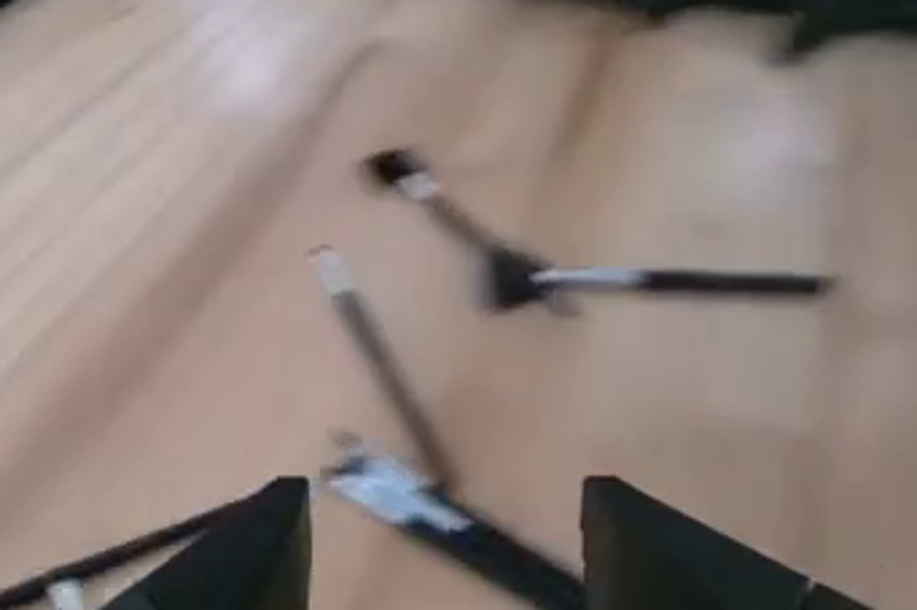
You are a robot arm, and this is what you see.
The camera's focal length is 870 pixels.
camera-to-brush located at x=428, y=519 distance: 12 inches.
